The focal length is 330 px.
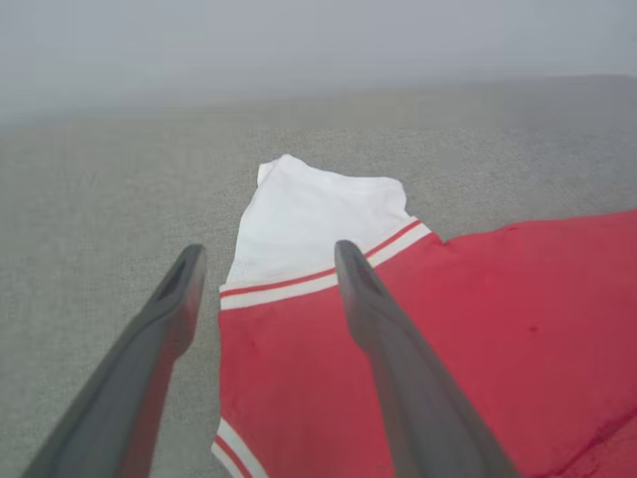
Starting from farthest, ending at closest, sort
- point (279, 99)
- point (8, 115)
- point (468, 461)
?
1. point (8, 115)
2. point (279, 99)
3. point (468, 461)

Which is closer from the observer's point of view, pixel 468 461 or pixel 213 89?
pixel 468 461

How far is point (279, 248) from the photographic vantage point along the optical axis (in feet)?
0.828

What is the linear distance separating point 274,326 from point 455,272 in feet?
0.481

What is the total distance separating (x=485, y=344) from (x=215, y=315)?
0.192 m

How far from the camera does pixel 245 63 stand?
1.516ft

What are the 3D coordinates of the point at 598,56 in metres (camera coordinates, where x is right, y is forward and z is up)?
(0.567, 0.667, 0.370)

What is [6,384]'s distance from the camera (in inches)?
7.24

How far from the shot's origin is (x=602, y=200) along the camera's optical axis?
336 mm

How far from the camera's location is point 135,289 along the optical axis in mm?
224

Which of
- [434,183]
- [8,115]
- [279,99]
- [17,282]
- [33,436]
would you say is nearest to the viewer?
[33,436]

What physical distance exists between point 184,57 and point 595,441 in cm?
57.4

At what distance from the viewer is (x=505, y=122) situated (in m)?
0.382

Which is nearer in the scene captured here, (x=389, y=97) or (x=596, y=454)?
(x=596, y=454)

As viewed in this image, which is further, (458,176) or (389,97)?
(389,97)

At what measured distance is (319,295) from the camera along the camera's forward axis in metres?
0.239

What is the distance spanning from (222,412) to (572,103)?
1.725 feet

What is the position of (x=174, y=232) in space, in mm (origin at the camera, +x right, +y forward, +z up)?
(-115, 252, 6)

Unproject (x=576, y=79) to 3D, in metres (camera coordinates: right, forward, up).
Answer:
(0.361, 0.465, 0.224)

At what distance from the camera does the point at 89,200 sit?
0.845ft

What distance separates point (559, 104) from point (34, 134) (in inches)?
23.88

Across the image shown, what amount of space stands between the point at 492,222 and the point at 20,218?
401mm

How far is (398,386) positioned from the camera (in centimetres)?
6.7
